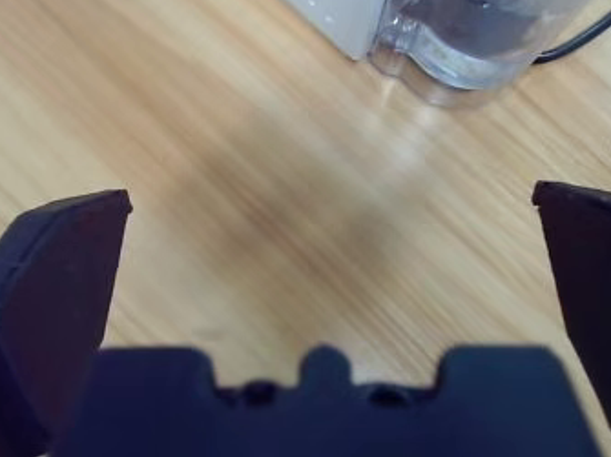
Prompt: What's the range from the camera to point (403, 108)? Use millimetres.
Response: roughly 285 millimetres

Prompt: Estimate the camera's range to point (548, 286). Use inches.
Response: roughly 10.7 inches

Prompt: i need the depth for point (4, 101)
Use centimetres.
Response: roughly 27.7 centimetres

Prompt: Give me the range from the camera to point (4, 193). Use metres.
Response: roughly 0.269 metres

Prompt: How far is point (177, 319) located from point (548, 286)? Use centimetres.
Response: roughly 18.5 centimetres

